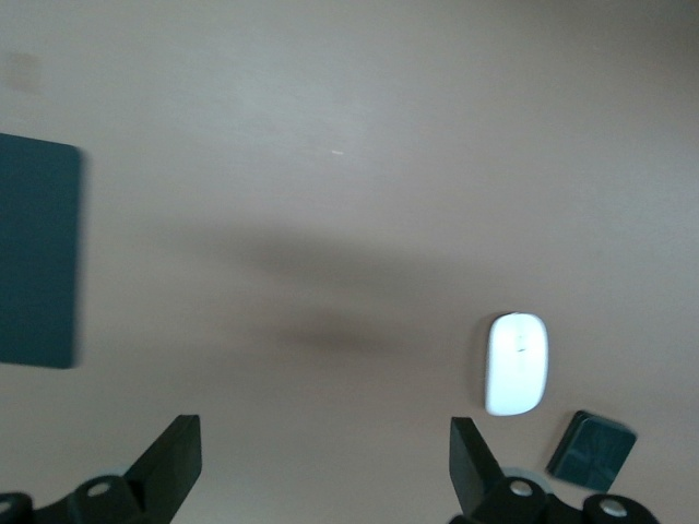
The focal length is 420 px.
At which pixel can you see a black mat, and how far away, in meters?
(39, 250), 0.37 m
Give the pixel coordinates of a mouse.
(516, 364)
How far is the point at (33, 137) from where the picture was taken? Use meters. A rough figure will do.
0.35 m.
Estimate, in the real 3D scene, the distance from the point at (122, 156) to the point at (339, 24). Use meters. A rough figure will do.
0.22 m.
